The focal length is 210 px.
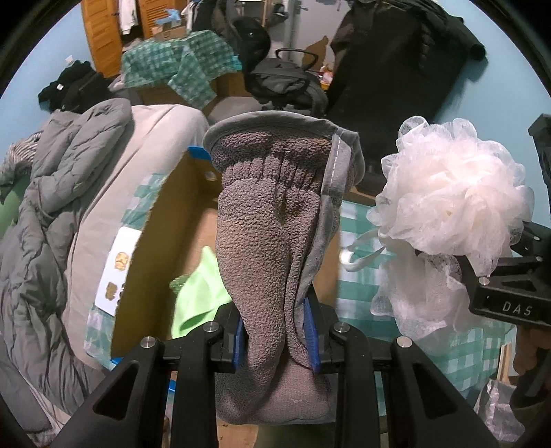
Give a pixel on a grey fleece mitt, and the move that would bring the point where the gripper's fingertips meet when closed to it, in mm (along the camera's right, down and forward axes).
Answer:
(272, 221), offset (0, -40, -40)

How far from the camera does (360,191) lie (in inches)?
46.93

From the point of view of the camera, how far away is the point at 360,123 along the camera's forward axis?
2.966ft

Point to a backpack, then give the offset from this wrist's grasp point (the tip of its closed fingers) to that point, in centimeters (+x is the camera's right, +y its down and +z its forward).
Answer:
[286, 83], offset (6.5, -82.8, 79.2)

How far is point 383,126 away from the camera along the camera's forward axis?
880 millimetres

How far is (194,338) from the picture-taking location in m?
0.070

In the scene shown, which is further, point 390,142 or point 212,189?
point 390,142

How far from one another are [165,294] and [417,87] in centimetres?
115.4

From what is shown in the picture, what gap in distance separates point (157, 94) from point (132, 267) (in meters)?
1.702

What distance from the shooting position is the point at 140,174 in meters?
0.701

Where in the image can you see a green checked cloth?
(365, 251)

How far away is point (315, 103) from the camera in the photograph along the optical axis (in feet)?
3.266

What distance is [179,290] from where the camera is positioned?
0.249 metres

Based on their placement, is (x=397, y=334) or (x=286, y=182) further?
(x=397, y=334)

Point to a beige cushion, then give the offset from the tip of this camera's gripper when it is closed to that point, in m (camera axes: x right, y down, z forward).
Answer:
(114, 193), offset (-0.634, -0.190, 0.524)

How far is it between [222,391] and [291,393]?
0.034m

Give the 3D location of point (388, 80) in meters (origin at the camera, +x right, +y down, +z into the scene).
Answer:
(0.502, -0.667, 0.648)

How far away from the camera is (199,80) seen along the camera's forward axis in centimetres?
109.9

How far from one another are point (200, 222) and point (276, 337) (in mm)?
304

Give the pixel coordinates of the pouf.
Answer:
[448,193]

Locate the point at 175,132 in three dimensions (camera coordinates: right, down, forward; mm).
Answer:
(-457, -461, 823)

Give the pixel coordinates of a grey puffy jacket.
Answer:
(52, 214)

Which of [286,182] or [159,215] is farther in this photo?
[159,215]
